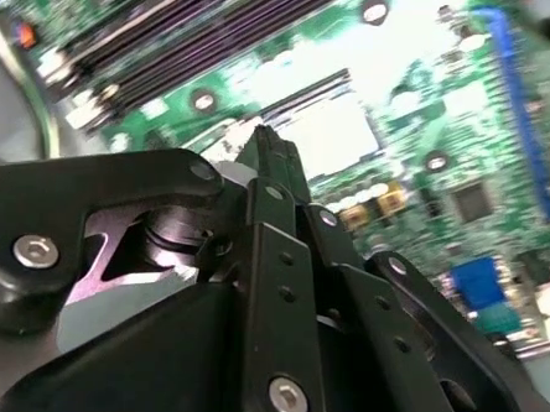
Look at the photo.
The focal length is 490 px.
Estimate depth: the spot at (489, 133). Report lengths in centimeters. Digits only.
21.6

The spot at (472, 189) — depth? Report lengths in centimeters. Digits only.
23.2

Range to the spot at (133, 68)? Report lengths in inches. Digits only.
7.4

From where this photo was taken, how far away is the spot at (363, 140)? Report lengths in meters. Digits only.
0.210

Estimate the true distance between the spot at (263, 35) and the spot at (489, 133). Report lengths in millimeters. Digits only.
107

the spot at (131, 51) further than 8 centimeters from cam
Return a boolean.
True

